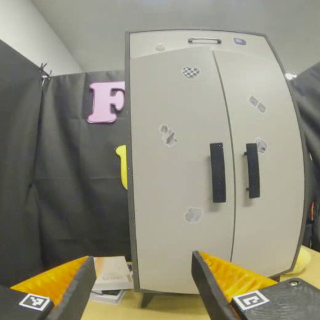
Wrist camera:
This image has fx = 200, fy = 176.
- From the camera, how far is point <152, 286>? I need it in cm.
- I'd estimate 47 cm.
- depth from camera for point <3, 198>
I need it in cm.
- The camera is 76 cm from point <3, 198>.
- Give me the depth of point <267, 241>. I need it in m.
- Estimated at 0.45 m.
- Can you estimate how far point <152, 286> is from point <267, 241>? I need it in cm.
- Close to 36 cm.
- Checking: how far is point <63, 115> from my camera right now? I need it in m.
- Depth: 1.20 m.
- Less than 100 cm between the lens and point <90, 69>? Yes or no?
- no
